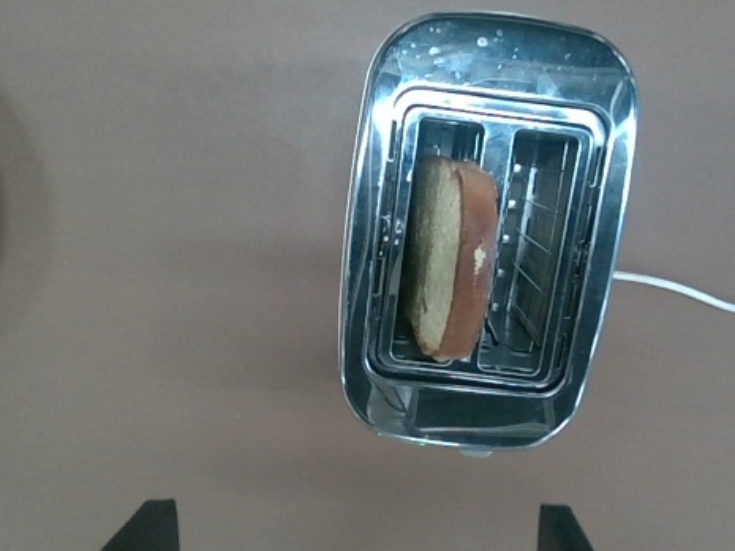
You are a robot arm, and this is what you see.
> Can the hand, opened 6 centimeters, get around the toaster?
No.
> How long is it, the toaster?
24.5 centimeters.
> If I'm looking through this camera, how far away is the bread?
31.0 centimeters.
